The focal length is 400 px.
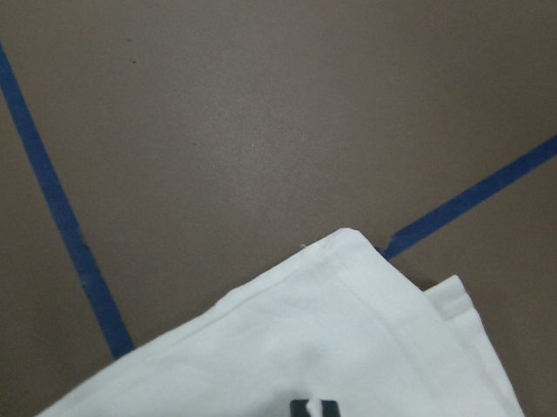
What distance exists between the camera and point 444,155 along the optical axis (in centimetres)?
22.9

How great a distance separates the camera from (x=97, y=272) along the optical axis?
195 mm

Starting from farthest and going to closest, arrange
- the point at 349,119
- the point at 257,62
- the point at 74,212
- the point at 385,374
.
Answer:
the point at 257,62 → the point at 349,119 → the point at 74,212 → the point at 385,374

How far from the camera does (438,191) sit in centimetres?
21.8

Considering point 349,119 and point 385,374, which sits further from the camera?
point 349,119

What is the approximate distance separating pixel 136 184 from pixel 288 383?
5.05 inches

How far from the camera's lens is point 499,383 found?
0.167 metres

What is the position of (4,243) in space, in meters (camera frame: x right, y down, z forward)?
(-0.138, 0.018, 0.201)

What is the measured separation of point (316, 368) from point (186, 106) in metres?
0.164

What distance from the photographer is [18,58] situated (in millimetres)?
259

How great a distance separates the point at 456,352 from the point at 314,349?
2.37 inches

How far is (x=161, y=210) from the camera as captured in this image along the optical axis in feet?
0.691

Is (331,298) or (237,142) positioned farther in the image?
(237,142)

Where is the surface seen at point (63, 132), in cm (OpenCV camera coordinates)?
(-12.5, -4.3, 23.3)

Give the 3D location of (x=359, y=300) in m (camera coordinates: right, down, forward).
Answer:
(0.036, 0.042, 0.181)

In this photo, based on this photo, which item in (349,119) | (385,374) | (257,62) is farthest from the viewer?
(257,62)

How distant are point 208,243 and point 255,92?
0.102 metres

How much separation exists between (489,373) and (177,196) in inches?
6.60

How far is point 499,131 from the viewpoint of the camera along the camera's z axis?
23.7 cm

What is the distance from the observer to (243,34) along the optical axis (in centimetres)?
27.1

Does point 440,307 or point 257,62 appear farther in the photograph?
point 257,62

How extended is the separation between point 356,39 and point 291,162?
4.29 inches

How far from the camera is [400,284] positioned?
185mm
